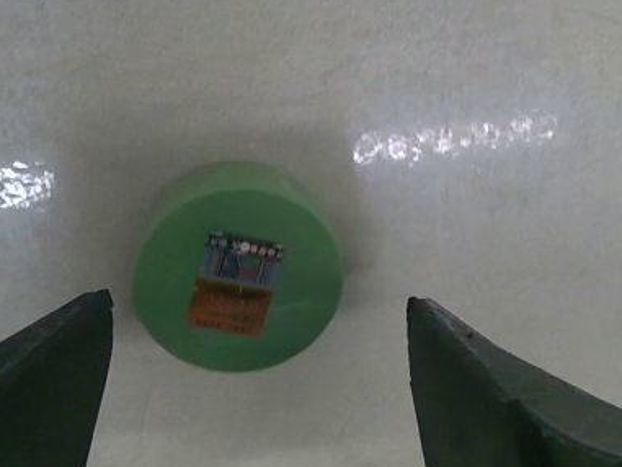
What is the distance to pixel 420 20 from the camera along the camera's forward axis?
5.77 inches

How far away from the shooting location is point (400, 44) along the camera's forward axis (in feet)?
0.486

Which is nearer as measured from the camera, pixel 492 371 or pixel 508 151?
pixel 492 371

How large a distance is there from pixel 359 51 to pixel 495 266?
0.072 meters

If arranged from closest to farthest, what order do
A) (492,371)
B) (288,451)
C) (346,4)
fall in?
(492,371)
(346,4)
(288,451)

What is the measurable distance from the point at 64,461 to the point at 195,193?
0.059 metres

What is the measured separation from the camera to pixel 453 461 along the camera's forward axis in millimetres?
110

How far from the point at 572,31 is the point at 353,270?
0.264 ft

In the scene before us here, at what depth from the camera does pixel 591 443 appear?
7.1 centimetres

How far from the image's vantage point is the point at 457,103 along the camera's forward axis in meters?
0.156

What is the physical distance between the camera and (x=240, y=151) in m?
0.153

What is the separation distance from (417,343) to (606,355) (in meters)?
0.090

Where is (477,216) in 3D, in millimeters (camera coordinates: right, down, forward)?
(44, -5, 170)

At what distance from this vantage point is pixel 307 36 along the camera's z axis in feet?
0.473

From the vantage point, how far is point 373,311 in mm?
177

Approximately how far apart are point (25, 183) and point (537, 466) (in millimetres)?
125

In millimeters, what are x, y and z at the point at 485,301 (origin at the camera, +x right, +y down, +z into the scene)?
(49, 19, 182)

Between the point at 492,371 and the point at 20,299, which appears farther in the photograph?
the point at 20,299

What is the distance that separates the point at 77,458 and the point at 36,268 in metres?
0.053

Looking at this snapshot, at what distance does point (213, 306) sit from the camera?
0.484 ft

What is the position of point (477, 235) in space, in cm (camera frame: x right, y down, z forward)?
(4.5, 0.1, 17.2)

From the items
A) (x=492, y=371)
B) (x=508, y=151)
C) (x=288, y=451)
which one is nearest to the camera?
(x=492, y=371)

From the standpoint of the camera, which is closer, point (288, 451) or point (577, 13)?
point (577, 13)
